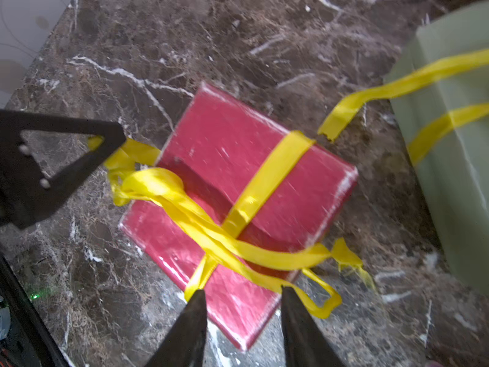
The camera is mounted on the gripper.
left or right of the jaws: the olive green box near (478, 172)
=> Right, that's it.
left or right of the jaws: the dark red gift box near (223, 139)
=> Left, that's it.
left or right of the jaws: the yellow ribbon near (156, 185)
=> Left, that's it.
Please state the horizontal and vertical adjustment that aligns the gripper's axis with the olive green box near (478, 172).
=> Go 13.8 cm to the right and 3.8 cm up.
